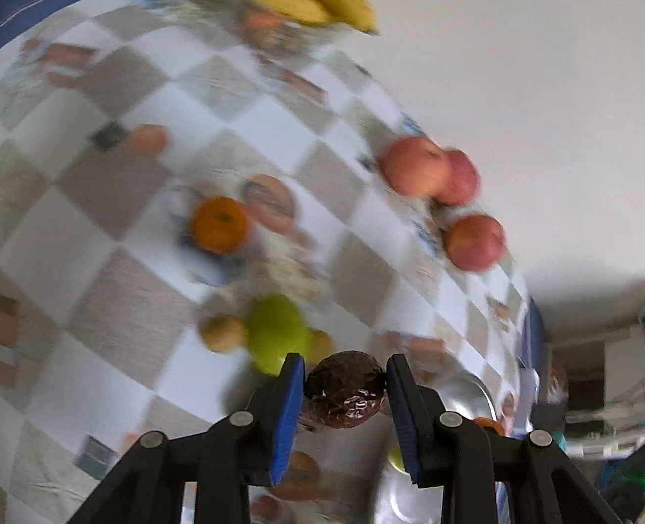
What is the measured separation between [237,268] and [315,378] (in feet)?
0.37

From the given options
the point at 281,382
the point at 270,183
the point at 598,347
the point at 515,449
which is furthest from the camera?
the point at 598,347

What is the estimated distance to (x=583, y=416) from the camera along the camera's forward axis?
0.43m

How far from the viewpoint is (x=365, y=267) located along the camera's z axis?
0.882 ft

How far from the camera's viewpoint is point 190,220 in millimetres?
191

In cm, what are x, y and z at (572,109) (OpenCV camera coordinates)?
(34.3, -22.4, 27.8)

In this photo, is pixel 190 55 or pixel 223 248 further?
pixel 190 55

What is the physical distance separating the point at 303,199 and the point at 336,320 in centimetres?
10.3

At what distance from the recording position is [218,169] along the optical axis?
21.0 centimetres

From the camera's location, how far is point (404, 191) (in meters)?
0.32

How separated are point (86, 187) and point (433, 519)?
46.5 centimetres

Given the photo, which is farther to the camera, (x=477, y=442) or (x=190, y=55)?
(x=190, y=55)

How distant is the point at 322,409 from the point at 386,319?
6.69 inches

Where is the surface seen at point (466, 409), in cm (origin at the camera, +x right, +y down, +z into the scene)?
(17.3, 17.8, 30.9)

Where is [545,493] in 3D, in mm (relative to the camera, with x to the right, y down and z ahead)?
(50, 52, 40)

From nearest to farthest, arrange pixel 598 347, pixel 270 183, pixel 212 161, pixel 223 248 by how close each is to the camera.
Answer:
pixel 223 248 → pixel 212 161 → pixel 270 183 → pixel 598 347

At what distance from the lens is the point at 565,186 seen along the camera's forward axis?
0.37m

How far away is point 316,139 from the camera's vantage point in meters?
0.27

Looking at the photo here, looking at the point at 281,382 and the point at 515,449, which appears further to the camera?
the point at 281,382

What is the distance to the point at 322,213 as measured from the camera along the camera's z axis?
25.6cm

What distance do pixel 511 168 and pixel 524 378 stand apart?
37.5 cm

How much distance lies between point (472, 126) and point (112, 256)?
458mm

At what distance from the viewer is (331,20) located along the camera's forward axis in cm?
25.7
